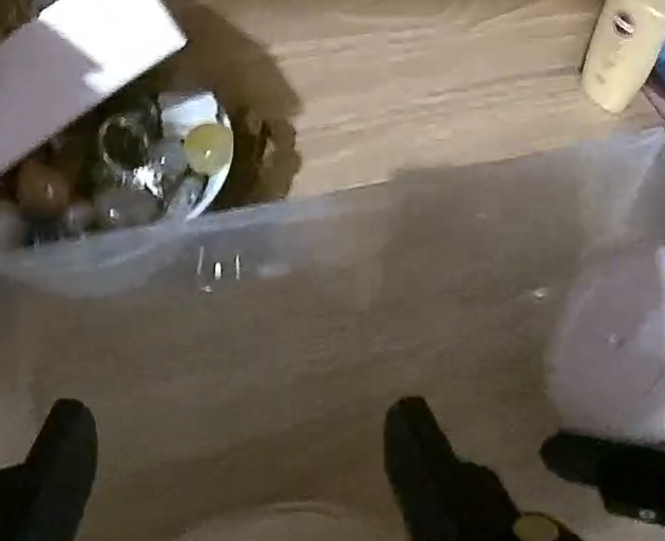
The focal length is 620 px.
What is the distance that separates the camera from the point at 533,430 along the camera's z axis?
0.210 m

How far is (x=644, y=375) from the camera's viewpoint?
0.477 ft

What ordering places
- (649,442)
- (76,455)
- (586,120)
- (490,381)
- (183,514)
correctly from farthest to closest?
(586,120) → (490,381) → (183,514) → (649,442) → (76,455)

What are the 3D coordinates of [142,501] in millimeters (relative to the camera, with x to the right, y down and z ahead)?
(-58, 73, 176)

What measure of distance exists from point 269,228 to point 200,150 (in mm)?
52

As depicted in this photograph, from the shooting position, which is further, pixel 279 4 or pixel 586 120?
pixel 586 120

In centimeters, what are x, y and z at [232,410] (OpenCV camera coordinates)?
(-3.3, 4.7, 20.2)

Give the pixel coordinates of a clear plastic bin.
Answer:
(345, 208)

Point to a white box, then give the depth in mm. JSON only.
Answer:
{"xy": [66, 58], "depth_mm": 157}

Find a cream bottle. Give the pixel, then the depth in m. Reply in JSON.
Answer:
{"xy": [629, 38], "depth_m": 0.319}

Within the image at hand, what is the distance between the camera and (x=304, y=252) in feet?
0.603

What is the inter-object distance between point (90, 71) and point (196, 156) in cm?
5.0

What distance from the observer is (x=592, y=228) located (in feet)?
0.783

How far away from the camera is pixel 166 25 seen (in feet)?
0.540

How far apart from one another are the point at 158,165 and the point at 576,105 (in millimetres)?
277

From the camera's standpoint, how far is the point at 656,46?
31.5 cm

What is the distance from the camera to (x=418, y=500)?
10.2 cm

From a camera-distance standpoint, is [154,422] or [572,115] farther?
[572,115]

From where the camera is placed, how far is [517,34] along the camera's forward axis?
0.337 metres

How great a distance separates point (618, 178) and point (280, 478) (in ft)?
0.546
